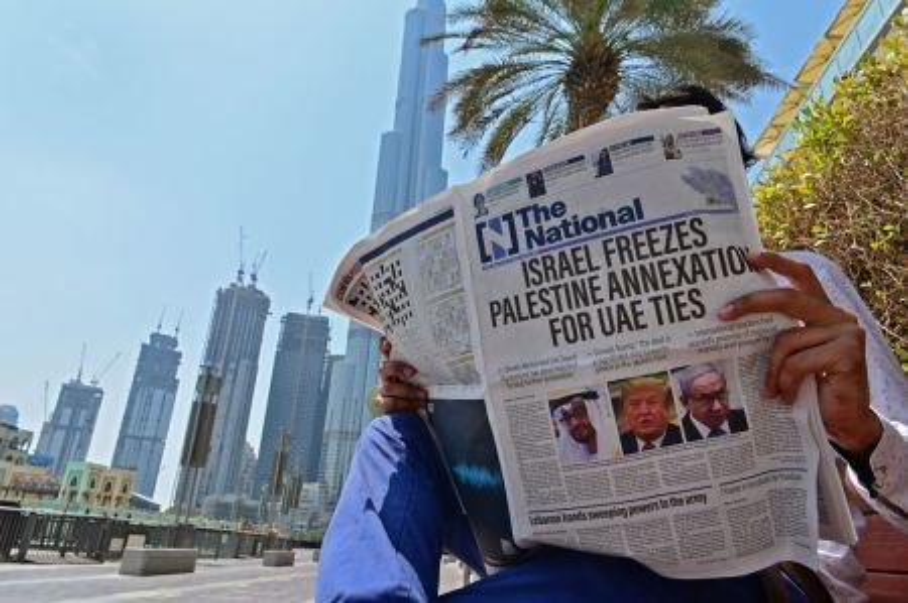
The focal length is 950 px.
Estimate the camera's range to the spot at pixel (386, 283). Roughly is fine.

It's about 99 cm away.

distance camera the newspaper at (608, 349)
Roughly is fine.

Depth: 84 cm.

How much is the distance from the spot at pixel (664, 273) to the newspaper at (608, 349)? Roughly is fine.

Best guess: 8 cm.

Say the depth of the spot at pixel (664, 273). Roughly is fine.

That's 83 cm.

